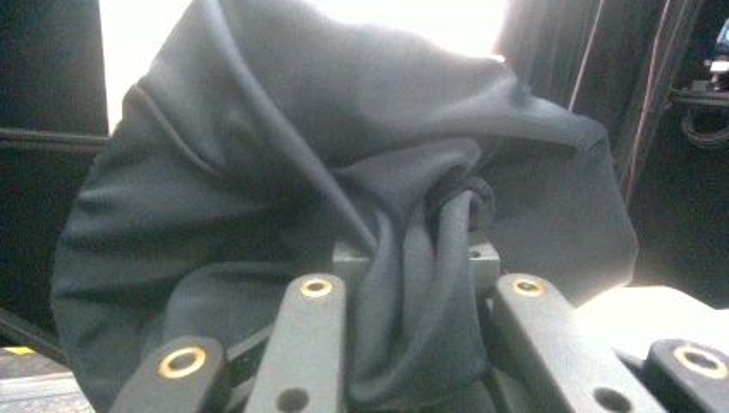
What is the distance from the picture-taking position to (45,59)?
0.762m

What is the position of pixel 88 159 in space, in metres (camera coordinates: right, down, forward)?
(-0.611, -0.104, 0.822)

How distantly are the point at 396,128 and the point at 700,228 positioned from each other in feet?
5.404

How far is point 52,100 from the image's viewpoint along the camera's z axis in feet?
2.585

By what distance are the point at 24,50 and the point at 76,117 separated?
0.146m

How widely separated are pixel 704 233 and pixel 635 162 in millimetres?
385

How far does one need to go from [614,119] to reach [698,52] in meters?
0.279

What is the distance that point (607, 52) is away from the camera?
114.7 cm

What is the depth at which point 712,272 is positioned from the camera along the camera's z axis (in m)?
1.296

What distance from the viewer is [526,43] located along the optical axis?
104.9 centimetres

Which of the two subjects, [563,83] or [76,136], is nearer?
[76,136]

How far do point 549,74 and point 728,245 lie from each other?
89.6 cm

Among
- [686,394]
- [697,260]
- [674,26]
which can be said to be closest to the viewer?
[686,394]

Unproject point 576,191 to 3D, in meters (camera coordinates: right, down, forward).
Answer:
(0.056, -0.004, 0.097)

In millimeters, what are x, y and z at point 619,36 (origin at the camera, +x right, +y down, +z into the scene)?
(792, -520, 1137)

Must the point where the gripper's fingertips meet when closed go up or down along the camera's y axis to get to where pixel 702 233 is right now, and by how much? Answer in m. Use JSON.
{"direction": "down", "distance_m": 0.087}

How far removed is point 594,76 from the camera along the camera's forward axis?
1165 millimetres

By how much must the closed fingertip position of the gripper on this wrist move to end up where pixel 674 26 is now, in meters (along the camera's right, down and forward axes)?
(0.916, -0.539, 0.986)

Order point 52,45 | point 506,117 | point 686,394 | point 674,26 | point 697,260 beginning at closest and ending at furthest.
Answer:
point 686,394, point 506,117, point 52,45, point 674,26, point 697,260

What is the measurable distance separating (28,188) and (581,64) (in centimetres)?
148.0

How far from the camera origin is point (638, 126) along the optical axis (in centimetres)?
117.5

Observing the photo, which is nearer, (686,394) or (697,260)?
(686,394)

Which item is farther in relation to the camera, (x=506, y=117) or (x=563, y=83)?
(x=563, y=83)

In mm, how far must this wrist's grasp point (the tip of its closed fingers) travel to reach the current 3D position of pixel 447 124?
38

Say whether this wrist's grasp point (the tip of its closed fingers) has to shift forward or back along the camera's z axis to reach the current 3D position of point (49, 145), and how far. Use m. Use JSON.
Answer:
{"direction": "forward", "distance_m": 0.675}

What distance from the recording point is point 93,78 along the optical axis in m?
0.794

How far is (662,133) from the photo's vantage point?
118.5cm
